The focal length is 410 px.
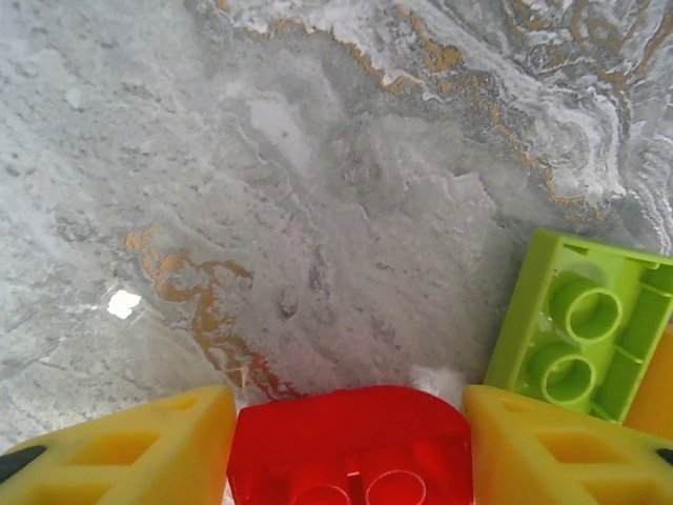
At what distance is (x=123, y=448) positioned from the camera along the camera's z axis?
71 mm

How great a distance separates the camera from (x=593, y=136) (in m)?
0.091

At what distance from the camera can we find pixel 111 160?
8.3cm

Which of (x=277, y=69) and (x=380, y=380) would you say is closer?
(x=277, y=69)

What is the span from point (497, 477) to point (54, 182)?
10.2 centimetres

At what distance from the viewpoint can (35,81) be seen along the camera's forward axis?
3.05 inches

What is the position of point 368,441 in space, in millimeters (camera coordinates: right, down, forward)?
(5, 36, 78)

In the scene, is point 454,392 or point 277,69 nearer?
point 277,69

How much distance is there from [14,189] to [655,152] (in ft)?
0.454

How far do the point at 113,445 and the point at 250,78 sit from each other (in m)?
0.072

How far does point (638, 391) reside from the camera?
0.095 metres

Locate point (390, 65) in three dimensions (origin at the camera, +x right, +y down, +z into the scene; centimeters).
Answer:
(1.0, -3.8, 8.3)

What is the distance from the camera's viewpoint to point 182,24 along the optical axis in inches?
3.04

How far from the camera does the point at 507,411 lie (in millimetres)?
75

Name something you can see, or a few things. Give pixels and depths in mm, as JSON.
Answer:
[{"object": "red brick", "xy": [352, 442], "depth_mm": 78}]

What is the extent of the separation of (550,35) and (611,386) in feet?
0.265

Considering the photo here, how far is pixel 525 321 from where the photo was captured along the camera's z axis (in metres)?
0.089
